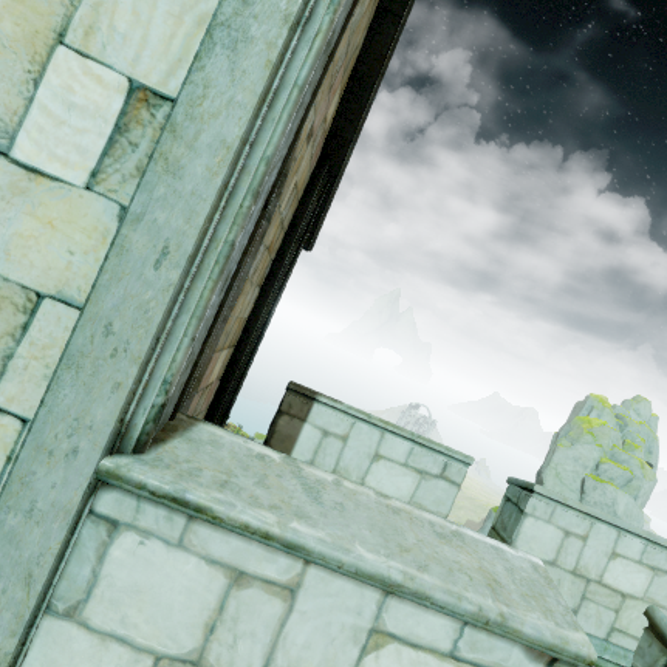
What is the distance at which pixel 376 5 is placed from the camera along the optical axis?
629 centimetres

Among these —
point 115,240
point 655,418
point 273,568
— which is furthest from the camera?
point 655,418

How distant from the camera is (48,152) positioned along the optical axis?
6.28 feet

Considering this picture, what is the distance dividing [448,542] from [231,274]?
5.46 feet

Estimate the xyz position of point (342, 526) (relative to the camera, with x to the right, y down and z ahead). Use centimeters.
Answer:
(4, 84, 216)

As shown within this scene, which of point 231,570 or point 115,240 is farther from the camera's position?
point 231,570

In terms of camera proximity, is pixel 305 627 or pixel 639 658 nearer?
pixel 305 627

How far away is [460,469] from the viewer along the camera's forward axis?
218 inches

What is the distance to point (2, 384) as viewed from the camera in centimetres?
193

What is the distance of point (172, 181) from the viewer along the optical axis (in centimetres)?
188

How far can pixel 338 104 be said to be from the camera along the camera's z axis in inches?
269

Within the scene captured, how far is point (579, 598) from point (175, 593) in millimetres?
5444

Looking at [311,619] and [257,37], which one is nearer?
[257,37]

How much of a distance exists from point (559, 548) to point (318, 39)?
19.0ft

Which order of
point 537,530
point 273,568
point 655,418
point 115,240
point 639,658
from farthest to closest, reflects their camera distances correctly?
point 655,418, point 537,530, point 639,658, point 273,568, point 115,240

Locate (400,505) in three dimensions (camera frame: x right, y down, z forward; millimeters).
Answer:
(347, 887, 2569)

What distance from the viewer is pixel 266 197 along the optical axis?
2.38m

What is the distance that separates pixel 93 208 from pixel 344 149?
5798mm

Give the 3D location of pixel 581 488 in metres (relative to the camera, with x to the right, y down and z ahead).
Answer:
(20.40, 12.69, 40.37)

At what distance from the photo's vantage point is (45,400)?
6.18 feet

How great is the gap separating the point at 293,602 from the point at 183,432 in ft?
2.91

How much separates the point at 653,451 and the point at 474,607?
63.8 meters

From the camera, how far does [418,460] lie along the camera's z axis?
18.0 feet
